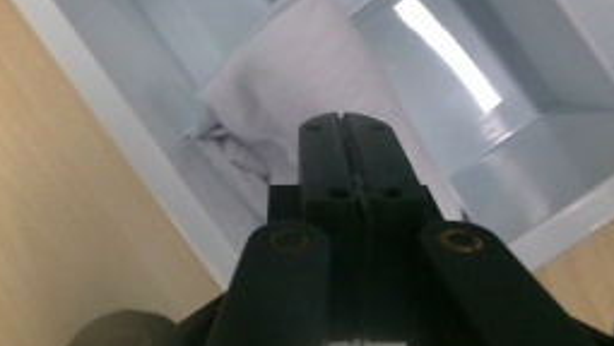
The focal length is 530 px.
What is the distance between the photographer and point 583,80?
0.17m

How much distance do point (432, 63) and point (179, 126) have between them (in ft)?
0.34

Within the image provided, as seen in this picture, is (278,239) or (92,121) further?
(92,121)

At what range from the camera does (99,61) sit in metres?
0.14

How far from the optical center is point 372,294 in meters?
0.08

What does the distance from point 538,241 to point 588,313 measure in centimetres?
11.1

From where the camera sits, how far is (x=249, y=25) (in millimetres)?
208

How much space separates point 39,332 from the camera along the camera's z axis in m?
0.24

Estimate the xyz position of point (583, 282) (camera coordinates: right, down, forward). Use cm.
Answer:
(11.4, 4.5, 22.1)

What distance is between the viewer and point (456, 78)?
0.21 metres

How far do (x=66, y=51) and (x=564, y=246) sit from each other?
0.14 metres

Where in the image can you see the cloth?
(292, 80)

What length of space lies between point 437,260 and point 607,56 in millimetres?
180

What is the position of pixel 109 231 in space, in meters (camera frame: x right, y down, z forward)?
(-0.086, 0.025, 0.228)

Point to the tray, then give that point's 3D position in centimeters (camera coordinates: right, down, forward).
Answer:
(85, 80), at (-6.0, -2.5, 13.8)

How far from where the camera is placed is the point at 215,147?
0.17 meters

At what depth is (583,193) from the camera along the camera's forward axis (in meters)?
0.14

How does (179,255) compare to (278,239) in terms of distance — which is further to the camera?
(179,255)
